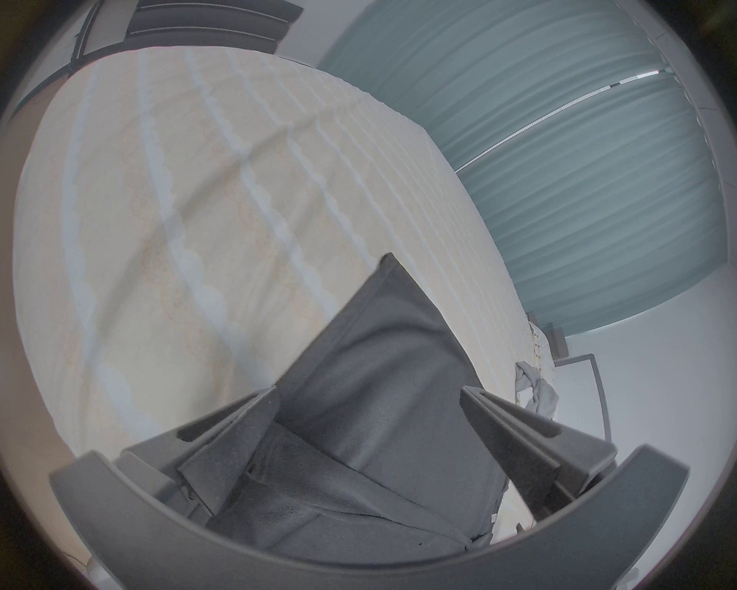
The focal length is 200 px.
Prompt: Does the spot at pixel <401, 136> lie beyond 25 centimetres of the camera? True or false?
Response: true

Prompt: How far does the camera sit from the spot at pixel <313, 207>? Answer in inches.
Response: 7.4 inches

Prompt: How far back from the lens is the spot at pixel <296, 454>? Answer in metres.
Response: 0.099 metres

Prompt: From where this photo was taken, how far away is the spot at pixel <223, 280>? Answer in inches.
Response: 4.5 inches

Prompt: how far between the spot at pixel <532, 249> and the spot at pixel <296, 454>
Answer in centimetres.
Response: 172.3 centimetres

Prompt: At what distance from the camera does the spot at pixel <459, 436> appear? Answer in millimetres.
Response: 223 millimetres

